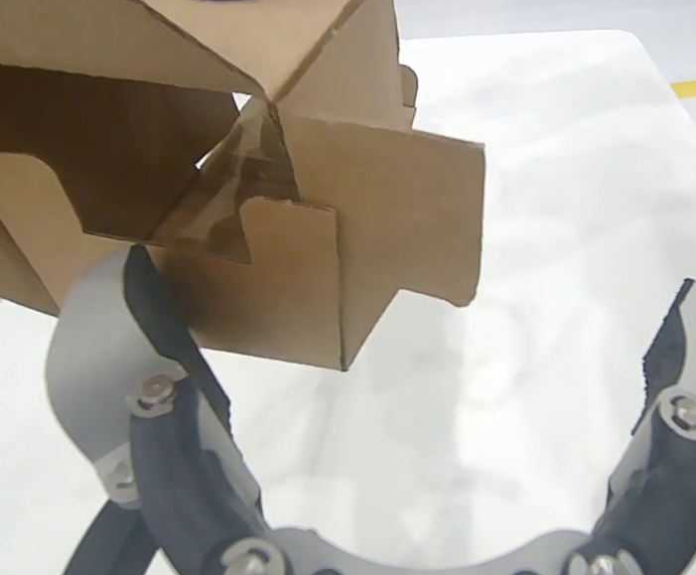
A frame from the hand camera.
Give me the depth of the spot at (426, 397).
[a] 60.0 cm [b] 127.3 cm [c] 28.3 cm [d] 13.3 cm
c
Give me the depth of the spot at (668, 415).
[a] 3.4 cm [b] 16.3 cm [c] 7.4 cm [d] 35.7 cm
c
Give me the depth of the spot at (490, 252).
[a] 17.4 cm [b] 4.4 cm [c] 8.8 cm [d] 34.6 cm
d
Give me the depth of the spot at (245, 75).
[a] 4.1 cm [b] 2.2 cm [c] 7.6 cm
c
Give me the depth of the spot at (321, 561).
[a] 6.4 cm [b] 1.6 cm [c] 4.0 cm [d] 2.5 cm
a
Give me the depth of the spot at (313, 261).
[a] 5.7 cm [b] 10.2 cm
b
